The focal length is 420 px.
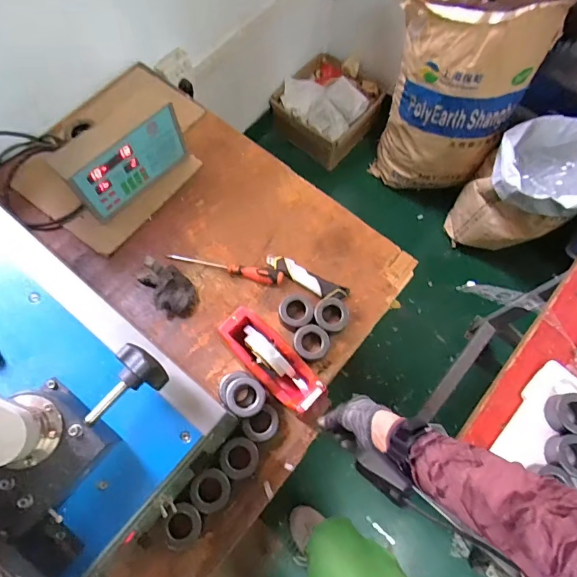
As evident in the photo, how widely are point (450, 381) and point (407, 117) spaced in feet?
2.697

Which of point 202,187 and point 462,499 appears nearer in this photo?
point 462,499

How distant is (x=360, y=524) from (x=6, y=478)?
1.078m

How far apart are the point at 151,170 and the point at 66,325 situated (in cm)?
38.7

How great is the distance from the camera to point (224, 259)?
2.585 ft

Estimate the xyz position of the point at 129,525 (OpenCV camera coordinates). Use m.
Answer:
(-0.188, 0.280, 0.493)

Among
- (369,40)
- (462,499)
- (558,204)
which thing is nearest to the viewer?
(462,499)

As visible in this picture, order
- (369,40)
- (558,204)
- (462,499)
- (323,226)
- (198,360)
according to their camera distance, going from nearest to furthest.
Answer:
1. (462,499)
2. (198,360)
3. (323,226)
4. (558,204)
5. (369,40)

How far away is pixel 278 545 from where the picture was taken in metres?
1.180

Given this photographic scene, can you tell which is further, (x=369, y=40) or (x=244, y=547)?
(x=369, y=40)

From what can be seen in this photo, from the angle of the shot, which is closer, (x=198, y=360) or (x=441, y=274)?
(x=198, y=360)

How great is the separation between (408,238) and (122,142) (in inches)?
44.17

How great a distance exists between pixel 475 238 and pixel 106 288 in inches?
46.35

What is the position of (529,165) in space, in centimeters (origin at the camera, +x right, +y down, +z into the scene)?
(73.0, -37.4, 126.5)

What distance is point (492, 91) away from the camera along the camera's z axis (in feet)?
3.766

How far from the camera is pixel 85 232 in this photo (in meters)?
0.811

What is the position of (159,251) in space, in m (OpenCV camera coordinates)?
(-0.247, -0.070, 0.796)

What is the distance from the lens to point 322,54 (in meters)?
1.533

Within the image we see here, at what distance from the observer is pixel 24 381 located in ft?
1.634

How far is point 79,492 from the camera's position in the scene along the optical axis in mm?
483

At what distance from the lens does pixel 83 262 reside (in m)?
0.782

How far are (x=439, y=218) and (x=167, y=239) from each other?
41.64 inches

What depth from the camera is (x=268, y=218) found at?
2.710ft
